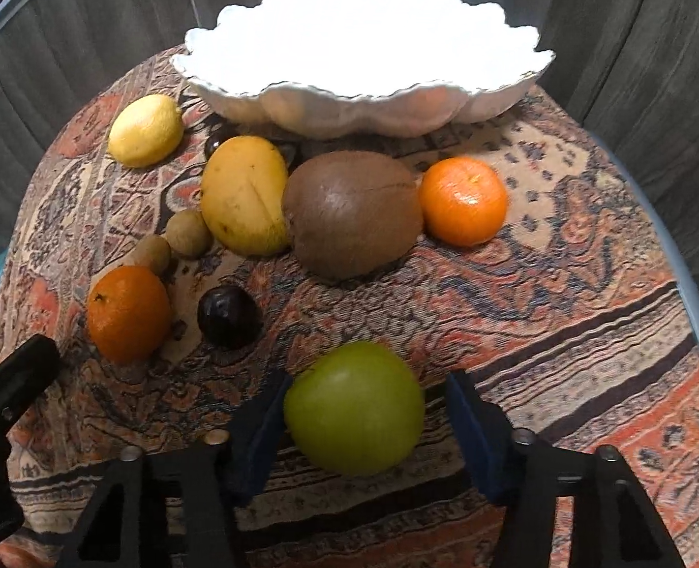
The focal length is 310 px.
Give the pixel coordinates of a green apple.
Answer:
[355, 408]

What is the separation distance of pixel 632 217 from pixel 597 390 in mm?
142

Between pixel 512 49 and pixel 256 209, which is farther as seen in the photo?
pixel 512 49

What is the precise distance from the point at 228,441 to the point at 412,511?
0.08 meters

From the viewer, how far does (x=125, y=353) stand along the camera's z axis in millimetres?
115

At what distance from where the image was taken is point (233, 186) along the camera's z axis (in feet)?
0.46

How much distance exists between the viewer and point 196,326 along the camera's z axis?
0.467 feet

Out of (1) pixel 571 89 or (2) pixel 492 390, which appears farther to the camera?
(1) pixel 571 89

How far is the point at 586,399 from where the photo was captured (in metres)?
0.11

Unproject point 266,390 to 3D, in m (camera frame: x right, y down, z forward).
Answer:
(-0.027, 0.034, 0.096)

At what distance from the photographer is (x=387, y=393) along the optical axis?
0.291 ft

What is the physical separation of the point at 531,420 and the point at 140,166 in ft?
0.95

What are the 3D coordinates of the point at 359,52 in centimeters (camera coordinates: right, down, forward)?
(0.6, -22.3, 24.2)

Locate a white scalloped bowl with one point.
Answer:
(365, 90)

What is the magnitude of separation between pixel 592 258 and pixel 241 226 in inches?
7.70

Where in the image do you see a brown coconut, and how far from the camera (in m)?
[355, 215], 0.114 m

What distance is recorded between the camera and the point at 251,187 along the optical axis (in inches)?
5.53

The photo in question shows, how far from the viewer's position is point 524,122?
19.7cm

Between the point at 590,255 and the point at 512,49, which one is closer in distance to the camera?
the point at 590,255

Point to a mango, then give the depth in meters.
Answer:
(244, 195), 0.139 meters

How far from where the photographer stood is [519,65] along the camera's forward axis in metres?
0.17
